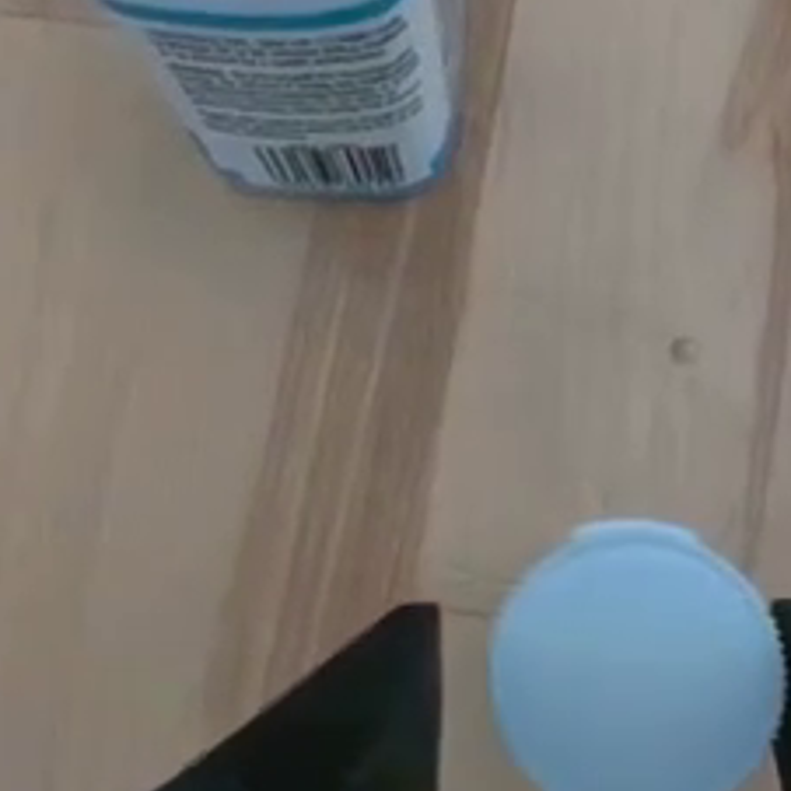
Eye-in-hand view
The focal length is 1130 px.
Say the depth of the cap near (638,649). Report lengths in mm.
97 mm

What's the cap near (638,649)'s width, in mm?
25 mm

